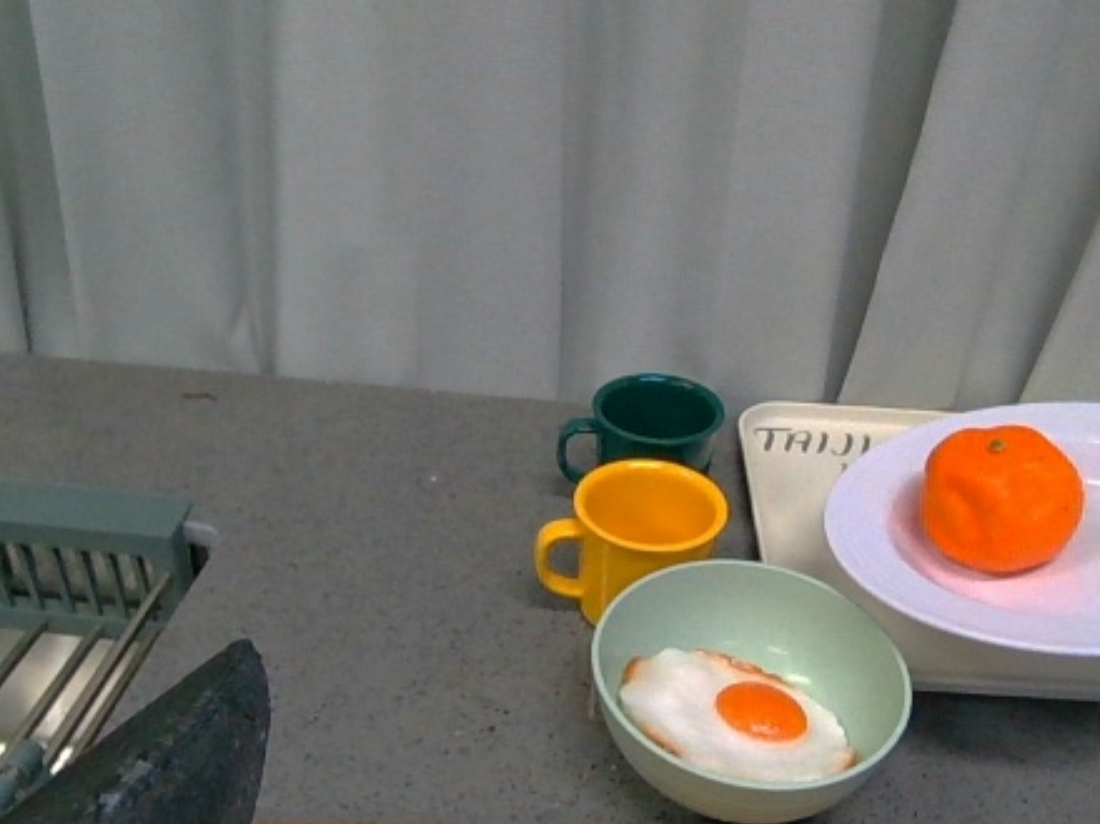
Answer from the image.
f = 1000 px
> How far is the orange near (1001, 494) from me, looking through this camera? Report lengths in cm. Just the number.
44.4
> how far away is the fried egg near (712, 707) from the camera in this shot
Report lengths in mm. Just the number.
440
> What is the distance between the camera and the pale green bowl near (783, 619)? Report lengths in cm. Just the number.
47.4
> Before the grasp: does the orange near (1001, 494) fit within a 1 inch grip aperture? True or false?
False.
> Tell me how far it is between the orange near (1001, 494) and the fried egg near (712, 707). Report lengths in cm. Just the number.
16.0
